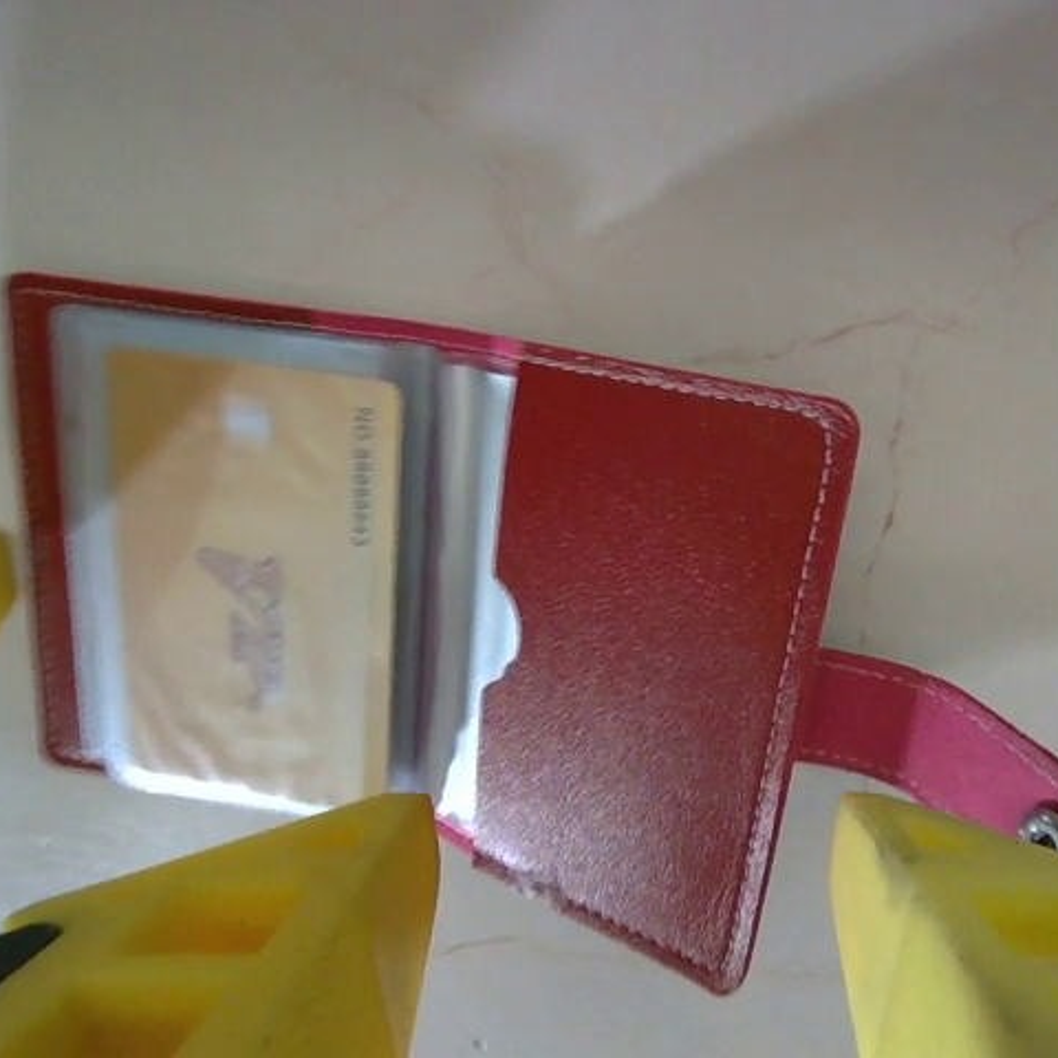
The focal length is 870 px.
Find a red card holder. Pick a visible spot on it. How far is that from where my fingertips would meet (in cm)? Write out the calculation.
Where the fingertips would meet: pixel (636, 838), depth ≈ 9.4 cm
Red card holder: pixel (675, 501), depth ≈ 14.6 cm
Ahead = object depth - fingertip depth = 14.6 - 9.4 = 5.2 cm
Right of the fingertips ≈ 0.7 cm
Down from the fingertips ≈ -3.8 cm
Total distance = √(ahead² + right² + down²) = √(5.2² + 0.7² + (-3.8)²) = 6.5 cm
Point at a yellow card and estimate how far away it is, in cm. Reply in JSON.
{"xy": [254, 472], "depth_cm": 15.3}
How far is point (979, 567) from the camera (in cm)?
15.3
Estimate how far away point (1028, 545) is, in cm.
15.1
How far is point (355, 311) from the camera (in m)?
0.154
